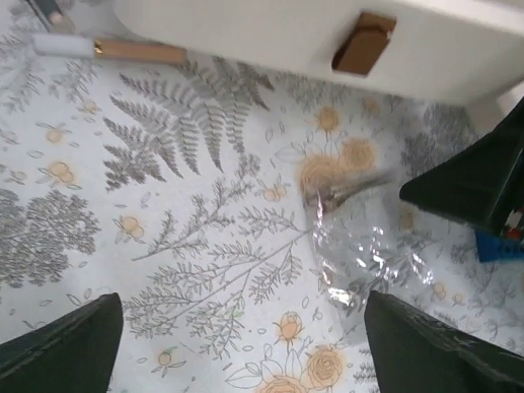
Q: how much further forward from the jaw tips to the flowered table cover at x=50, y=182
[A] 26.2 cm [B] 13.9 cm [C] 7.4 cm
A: B
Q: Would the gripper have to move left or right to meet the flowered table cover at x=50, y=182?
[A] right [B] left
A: B
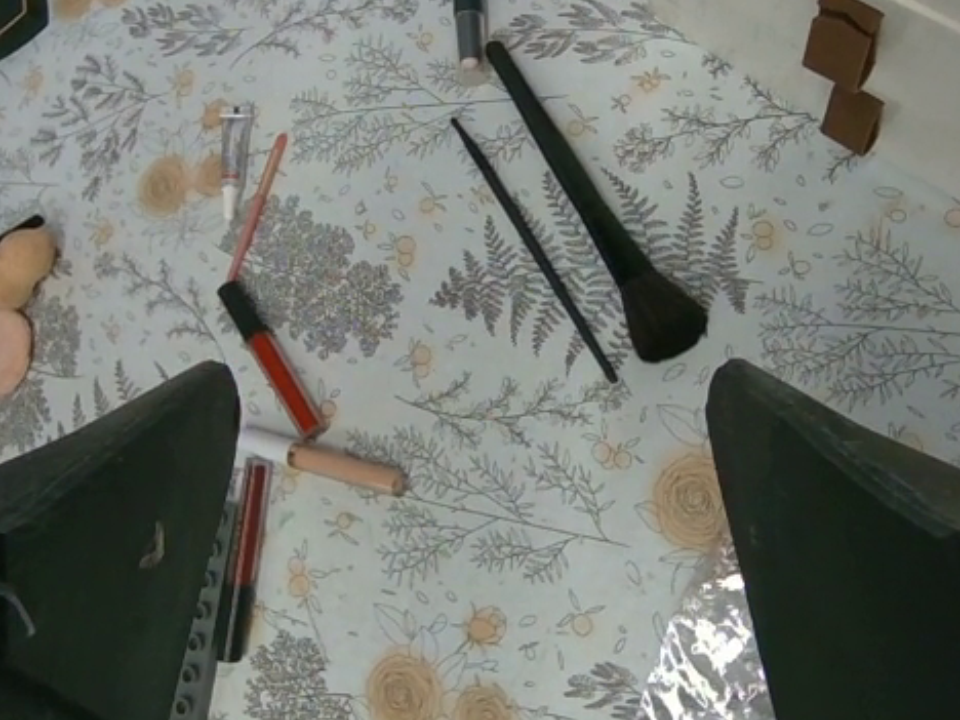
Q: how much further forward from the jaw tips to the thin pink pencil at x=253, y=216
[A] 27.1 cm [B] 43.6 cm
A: A
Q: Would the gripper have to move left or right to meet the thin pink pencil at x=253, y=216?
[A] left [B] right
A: A
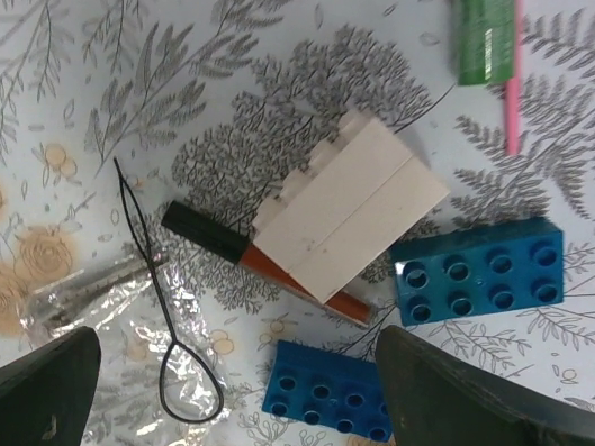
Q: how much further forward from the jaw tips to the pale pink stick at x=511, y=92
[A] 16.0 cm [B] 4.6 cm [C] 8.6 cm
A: C
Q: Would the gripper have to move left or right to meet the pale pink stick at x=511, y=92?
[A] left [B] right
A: B
